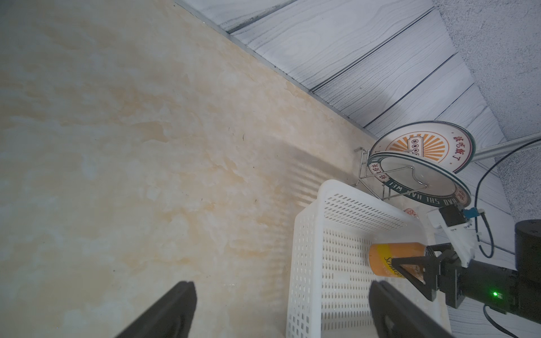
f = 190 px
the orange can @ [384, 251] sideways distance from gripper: right: 21.9cm
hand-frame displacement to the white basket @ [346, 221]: right: 14.6cm; down: 16.6cm; forward: 25.0cm
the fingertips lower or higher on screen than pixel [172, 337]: higher
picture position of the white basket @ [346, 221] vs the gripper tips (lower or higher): higher
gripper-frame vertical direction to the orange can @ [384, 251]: down
